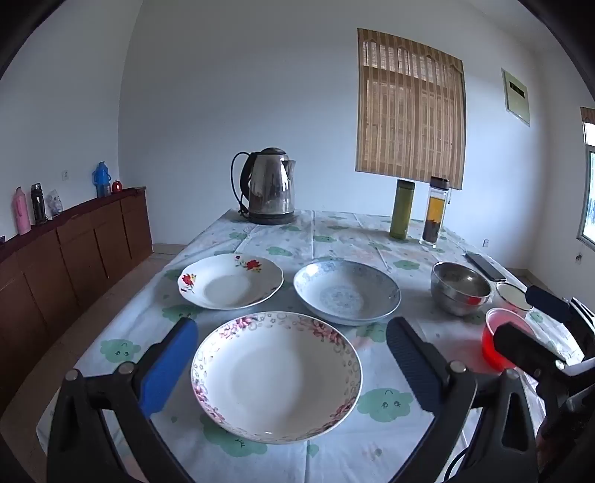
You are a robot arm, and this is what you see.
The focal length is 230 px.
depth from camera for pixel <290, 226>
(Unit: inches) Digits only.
28.6
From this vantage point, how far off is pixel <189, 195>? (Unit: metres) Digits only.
2.046
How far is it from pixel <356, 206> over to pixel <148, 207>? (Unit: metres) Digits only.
2.170
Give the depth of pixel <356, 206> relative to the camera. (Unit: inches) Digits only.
77.6
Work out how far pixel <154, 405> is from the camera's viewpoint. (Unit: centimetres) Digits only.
6.0
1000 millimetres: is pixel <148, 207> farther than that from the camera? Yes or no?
Yes
